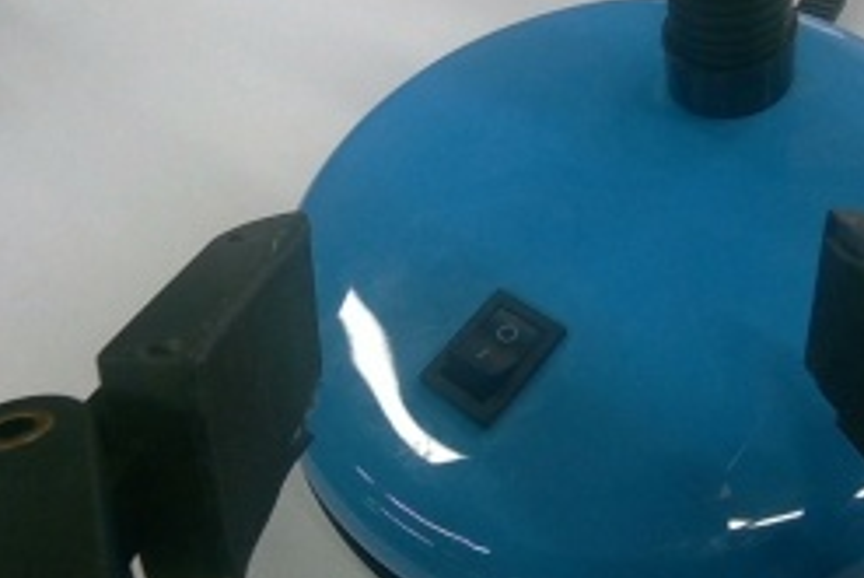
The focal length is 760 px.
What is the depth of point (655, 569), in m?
0.106
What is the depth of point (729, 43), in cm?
13.4
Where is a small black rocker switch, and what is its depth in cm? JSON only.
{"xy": [494, 355], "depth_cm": 12.6}
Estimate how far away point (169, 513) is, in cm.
7.1
